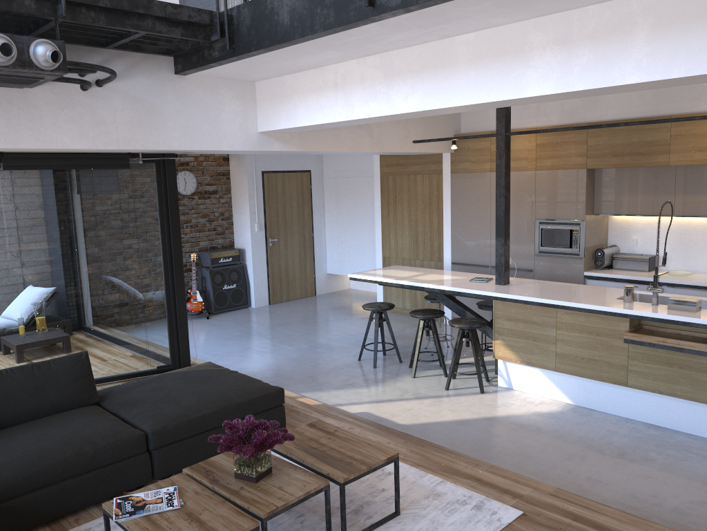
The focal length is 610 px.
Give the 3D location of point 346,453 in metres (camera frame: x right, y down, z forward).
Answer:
(-0.04, 0.93, 3.20)

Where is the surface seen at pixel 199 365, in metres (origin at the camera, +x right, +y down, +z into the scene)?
(-1.19, 0.70, 4.76)

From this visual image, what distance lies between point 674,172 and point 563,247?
1357 millimetres

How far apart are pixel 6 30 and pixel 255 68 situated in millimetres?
1738

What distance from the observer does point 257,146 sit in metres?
5.69

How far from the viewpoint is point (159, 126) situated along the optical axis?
501 centimetres

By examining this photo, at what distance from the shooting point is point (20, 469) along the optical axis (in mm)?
3140

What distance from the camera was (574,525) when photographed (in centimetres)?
310

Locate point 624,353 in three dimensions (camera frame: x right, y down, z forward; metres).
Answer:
(2.12, 0.61, 4.78)

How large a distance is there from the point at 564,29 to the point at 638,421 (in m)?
3.08

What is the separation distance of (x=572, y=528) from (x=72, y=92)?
4.35 metres

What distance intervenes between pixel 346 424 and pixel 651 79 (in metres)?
2.94

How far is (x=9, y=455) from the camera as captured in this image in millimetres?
3237

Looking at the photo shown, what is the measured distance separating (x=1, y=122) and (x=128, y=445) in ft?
7.96

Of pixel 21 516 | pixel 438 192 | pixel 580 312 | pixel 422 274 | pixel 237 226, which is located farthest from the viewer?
pixel 237 226

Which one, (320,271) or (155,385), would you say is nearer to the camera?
(155,385)

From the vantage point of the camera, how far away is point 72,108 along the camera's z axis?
4523 millimetres

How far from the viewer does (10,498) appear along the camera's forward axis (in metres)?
3.10

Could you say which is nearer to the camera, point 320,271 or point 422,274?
point 422,274

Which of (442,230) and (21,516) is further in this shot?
(442,230)

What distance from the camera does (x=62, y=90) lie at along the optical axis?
446 cm

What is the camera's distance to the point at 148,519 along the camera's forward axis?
8.61 feet

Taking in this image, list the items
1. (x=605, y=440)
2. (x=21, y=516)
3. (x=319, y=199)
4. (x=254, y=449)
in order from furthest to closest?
(x=319, y=199) > (x=605, y=440) > (x=21, y=516) > (x=254, y=449)
